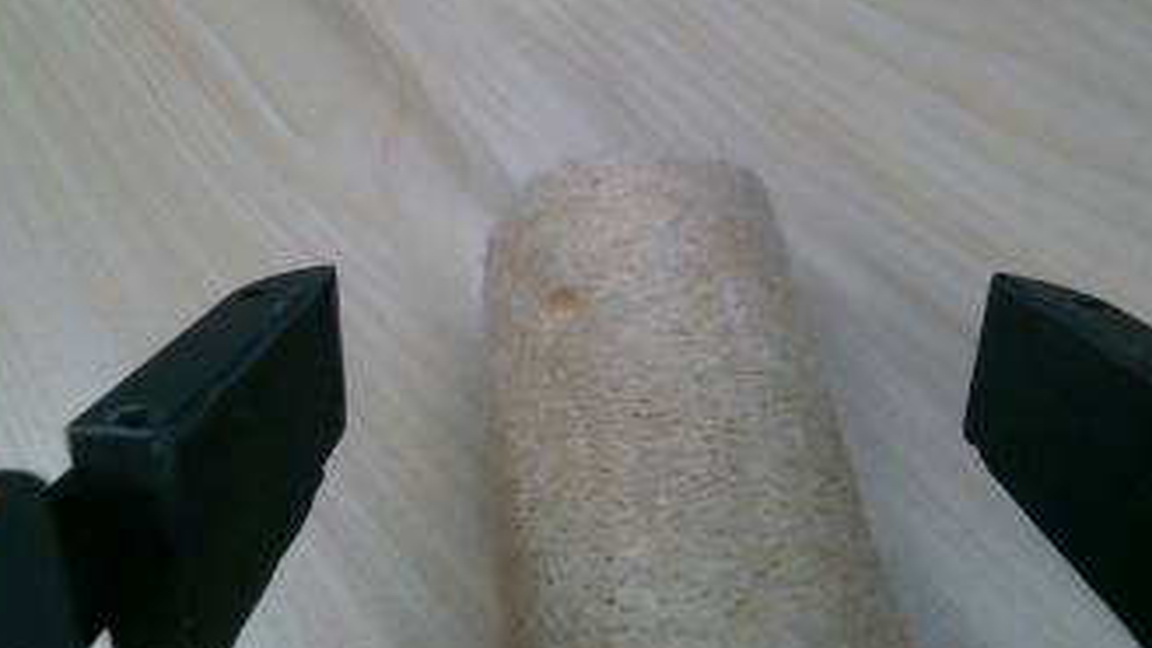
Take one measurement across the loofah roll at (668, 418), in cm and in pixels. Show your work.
Actual size ≈ 4.2 cm
Edge pixels: (499, 430), (828, 407)
Apparent size = √((828 − 499)² + (430 − 407)²) = 330 px
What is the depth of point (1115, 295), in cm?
14.8
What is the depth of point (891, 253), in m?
0.154
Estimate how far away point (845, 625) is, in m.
0.079
